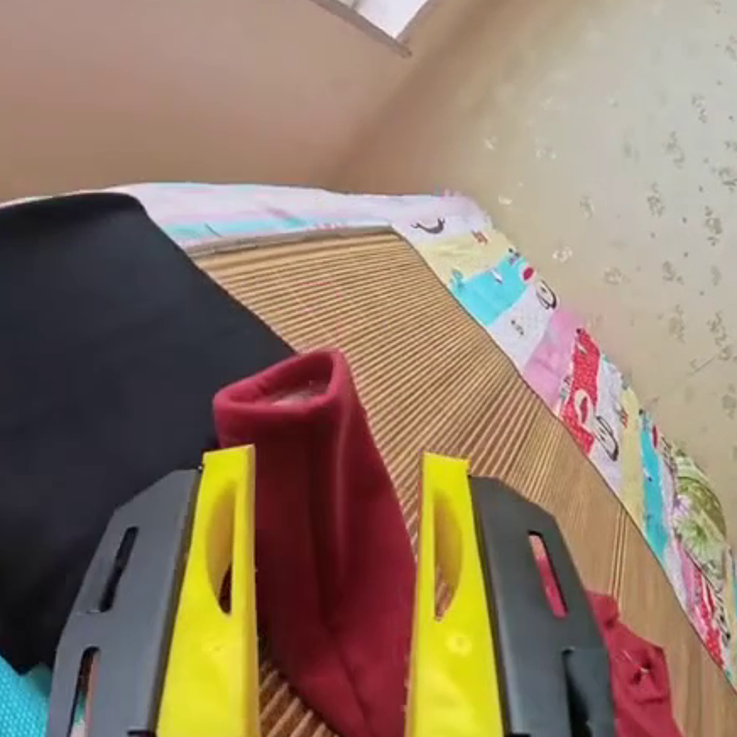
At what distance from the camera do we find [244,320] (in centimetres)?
40.9

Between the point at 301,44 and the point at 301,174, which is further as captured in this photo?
the point at 301,174

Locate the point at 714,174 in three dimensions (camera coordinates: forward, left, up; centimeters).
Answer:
(135.4, -117.0, 71.5)

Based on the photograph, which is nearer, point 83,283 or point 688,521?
point 83,283

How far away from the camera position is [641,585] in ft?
2.63

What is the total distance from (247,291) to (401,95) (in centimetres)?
157.0

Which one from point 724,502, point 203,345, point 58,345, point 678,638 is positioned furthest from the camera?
point 724,502

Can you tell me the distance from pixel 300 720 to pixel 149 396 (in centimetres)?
24.9

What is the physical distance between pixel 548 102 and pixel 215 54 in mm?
1134

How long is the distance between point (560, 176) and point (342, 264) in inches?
47.78

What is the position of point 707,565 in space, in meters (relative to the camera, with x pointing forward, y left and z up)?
(1.189, -1.072, -0.556)

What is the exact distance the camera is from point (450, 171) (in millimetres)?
1793

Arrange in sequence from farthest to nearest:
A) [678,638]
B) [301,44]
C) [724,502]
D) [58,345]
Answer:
[724,502] > [301,44] > [678,638] > [58,345]

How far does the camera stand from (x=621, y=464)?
1117 millimetres

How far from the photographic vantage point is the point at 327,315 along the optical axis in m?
0.67

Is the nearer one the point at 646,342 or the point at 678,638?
the point at 678,638

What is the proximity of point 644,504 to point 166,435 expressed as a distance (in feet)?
3.93

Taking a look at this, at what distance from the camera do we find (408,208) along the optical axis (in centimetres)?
123.8

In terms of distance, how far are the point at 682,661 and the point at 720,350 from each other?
3.763 ft

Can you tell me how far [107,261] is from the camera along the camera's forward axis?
0.36m

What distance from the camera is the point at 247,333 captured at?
0.40 meters

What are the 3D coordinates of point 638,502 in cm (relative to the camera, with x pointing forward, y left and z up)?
(104.5, -67.2, -30.5)

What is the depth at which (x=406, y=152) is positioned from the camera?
1847 mm
